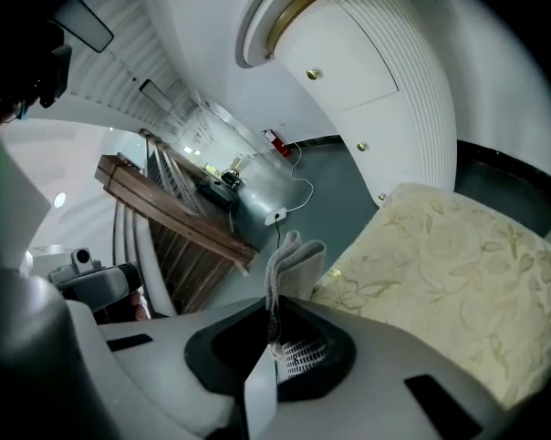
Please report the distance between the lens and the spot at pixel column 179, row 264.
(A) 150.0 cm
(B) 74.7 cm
A

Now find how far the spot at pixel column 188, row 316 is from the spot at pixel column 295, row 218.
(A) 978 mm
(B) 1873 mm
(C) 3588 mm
A

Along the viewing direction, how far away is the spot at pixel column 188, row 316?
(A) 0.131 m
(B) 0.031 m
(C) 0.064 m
C

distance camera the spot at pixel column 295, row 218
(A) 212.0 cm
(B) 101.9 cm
B

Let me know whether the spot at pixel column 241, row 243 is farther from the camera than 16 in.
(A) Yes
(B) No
A

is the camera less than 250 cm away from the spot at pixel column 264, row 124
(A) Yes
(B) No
A

